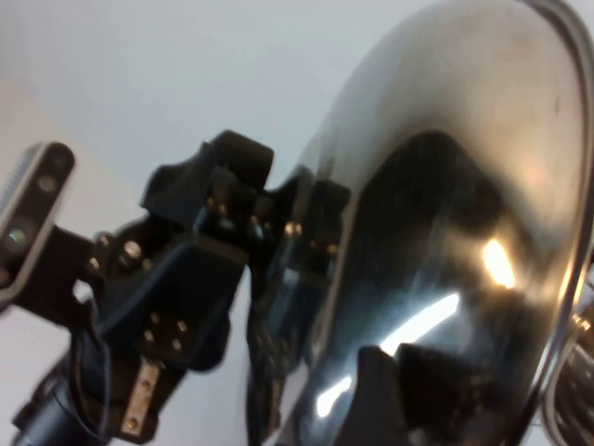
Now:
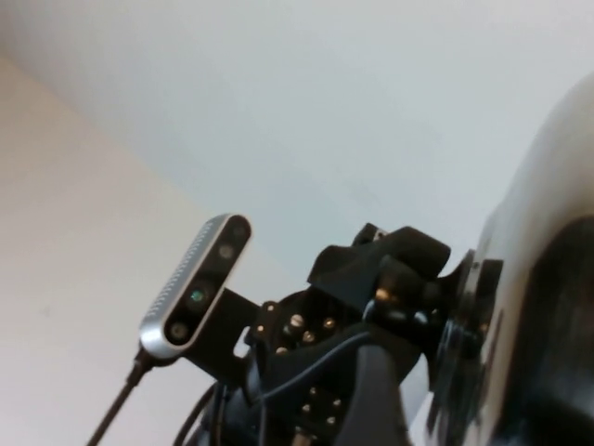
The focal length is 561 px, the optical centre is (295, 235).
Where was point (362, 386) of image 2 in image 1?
on the gripper
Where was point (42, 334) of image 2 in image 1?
out of view
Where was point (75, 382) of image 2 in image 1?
out of view
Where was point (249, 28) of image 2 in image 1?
out of view
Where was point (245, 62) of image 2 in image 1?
[160, 16]
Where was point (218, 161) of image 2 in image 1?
[131, 122]
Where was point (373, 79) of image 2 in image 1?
[288, 45]
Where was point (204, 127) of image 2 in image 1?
[117, 85]
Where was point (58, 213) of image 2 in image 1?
out of view
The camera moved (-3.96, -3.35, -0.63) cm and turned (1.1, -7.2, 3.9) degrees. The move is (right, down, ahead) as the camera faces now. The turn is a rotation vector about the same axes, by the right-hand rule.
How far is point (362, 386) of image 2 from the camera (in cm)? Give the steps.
Match in image 1: it moves with the camera, so can't triangulate
Estimated depth ≈ 9.6 cm
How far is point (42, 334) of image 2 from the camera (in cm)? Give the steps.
Match in image 1: out of view, so can't triangulate
Estimated depth ≈ 129.1 cm
